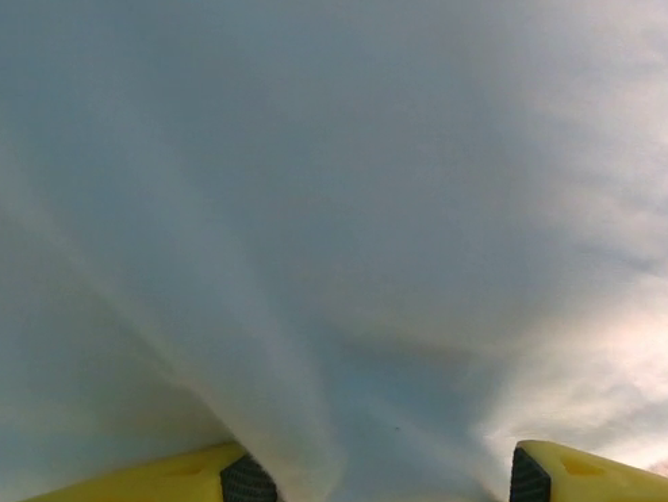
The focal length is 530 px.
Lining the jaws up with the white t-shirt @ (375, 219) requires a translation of 0.001 m left and 0.044 m up.
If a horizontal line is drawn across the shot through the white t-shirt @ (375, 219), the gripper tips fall below it.
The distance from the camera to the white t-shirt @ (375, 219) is 0.079 m.
